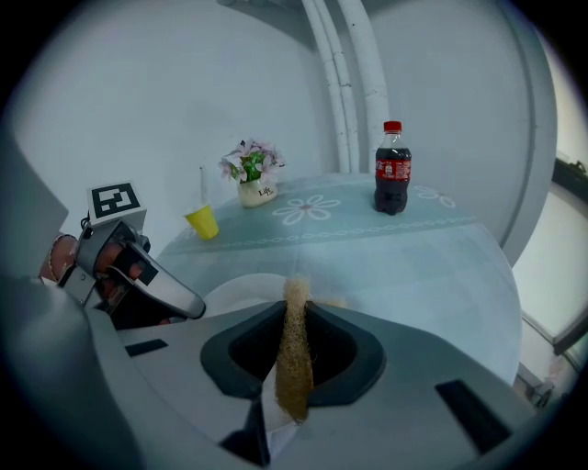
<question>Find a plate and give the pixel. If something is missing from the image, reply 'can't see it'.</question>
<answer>column 240, row 292</answer>
